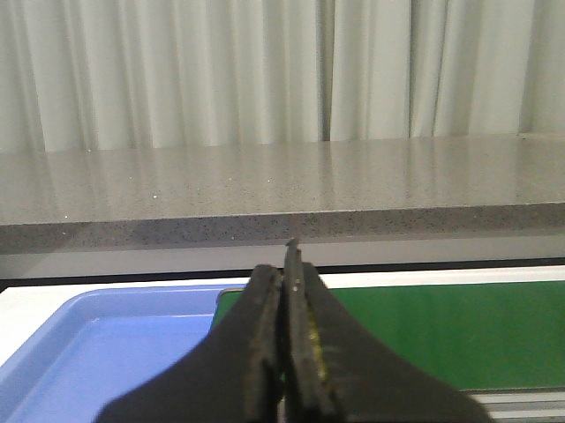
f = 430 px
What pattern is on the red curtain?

The curtain isn't red; it's pale grey and plain.

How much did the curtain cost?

The photo can't tell us what the curtain cost.

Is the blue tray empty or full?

What's visible of it looks empty.

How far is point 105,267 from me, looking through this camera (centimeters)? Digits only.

63.5

